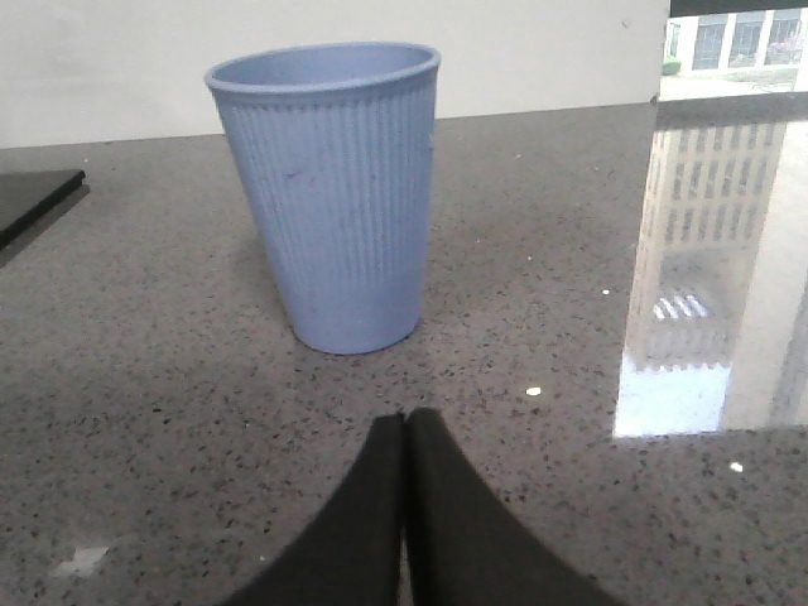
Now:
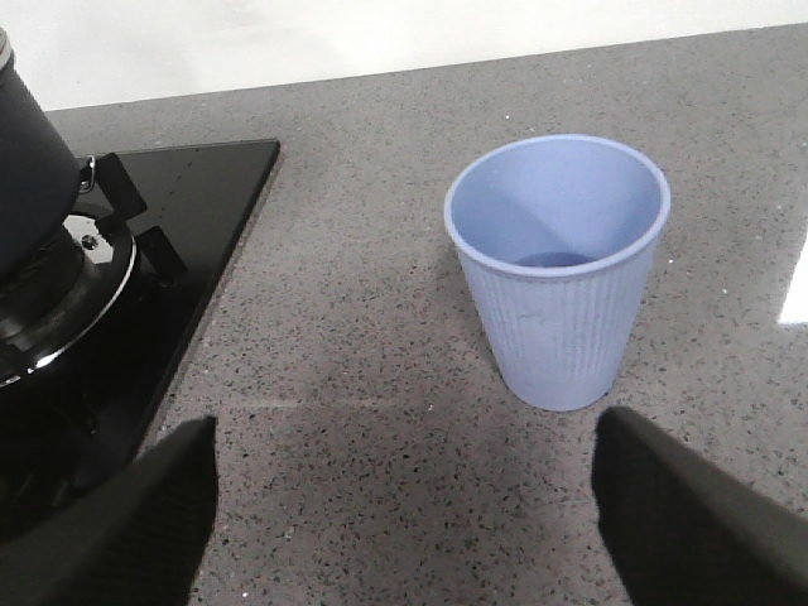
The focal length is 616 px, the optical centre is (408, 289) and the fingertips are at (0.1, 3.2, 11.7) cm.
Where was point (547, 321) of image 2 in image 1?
[317, 179]
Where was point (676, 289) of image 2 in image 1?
[483, 259]
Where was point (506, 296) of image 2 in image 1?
[268, 145]
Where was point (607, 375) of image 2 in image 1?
[402, 299]
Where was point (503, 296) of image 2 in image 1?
[265, 147]
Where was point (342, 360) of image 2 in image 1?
[100, 332]
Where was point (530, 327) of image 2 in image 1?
[301, 195]
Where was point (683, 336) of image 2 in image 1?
[489, 290]
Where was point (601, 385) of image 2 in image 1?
[397, 312]
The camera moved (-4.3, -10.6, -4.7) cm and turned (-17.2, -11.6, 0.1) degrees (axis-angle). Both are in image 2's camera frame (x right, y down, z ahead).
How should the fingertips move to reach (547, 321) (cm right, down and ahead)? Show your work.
Same point in image 1: (317, 179)
Lens distortion: small
With the camera's turn undone = (317, 179) rotated by (17.2, 11.6, -0.1) degrees = (440, -28)
Shift in y = -28 - 321 = -349 px
Pixels from centre = -28 - 289 = -317 px
Depth = (focal length * move down - pixels from centre * move ahead) / shift = (616 * (-10.6) - (-317) * (-4.7)) / (-349) = (-6529.6 - 1489.9) / (-349) = -8019.5 / (-349) = 23.0 cm
Right of the camera = (x - centre x) * depth / focal length = (547 - 408) * 23.0 / 616 = 5.2 cm
Down from the camera = (y - centre y) * depth / focal length = (321 - 289) * 23.0 / 616 = 1.2 cm
Offset = (right, down, depth) - fingertips = (5.2, 1.2, 23.0) - (0.1, 3.2, 11.7) = (5.1, -2.0, 11.3) cm
Would the fingertips close on that exact spot? no
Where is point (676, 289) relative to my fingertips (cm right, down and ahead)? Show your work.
Same point in image 1: (483, 259)
Lens distortion: small
With the camera's turn undone = (483, 259) rotated by (17.2, 11.6, -0.1) degrees = (625, 58)
Shift in y = 58 - 289 = -231 px
Pixels from centre = 58 - 289 = -231 px
Depth = (focal length * move down - pixels from centre * move ahead) / shift = (616 * (-10.6) - (-231) * (-4.7)) / (-231) = (-6529.6 - 1085.7) / (-231) = -7615.3 / (-231) = 33.0 cm
Right of the camera: about 14.2 cm
Down from the camera: about 0.0 cm
Offset = (right, down, depth) - fingertips = (14.2, 0.0, 33.0) - (0.1, 3.2, 11.7) = (14.1, -3.2, 21.3) cm
Would the fingertips close on that exact spot? no
